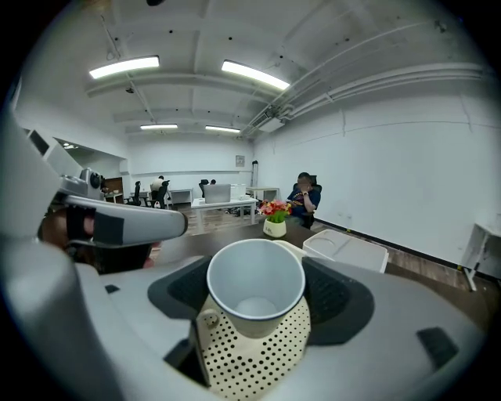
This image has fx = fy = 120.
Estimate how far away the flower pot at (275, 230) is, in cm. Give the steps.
Physical span ~ 11.9 cm
Opposite edges: (263, 228), (286, 230)
Span in the image = sqrt((286 - 263)**2 + (230 - 228)**2) = 23 px
Distance = focal length * physical span / span in the image = 120 * 11.9 / 23 = 62.1 cm
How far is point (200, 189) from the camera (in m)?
4.896
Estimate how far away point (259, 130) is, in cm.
460.4
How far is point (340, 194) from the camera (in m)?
2.203
